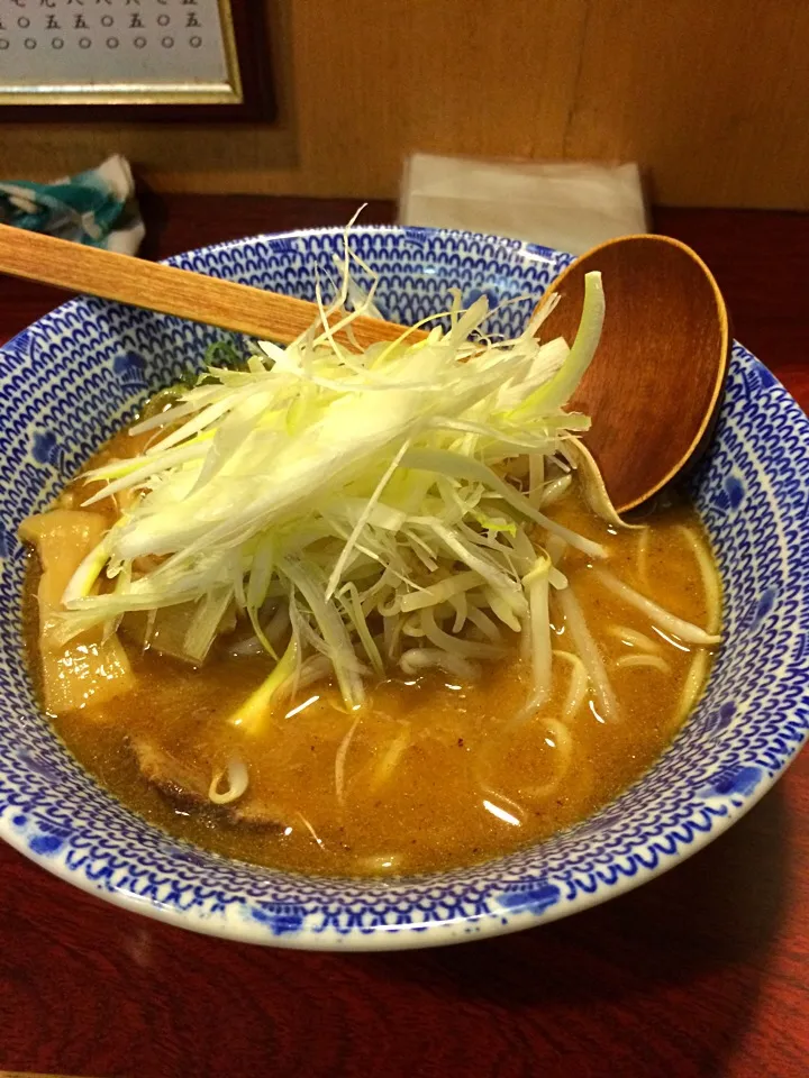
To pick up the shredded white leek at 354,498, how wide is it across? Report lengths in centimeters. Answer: 12.6
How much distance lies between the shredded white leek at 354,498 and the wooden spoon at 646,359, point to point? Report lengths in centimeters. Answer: 9.6
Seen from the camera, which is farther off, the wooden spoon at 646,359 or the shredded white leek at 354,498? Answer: wooden spoon
